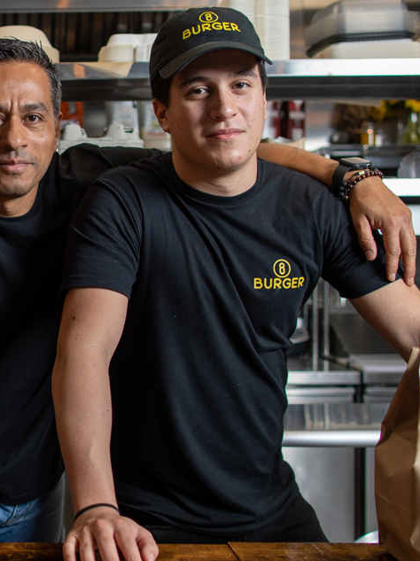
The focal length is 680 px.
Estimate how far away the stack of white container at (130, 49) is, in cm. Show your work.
Endpoints: (100, 49), (150, 48)
Actual size ~ 16.0 cm
Size in the image = sqrt((150 - 100)**2 + (49 - 48)**2) = 50 px
Depth = focal length * actual size / size in the image = 680 * 16.0 / 50 = 217.6 cm
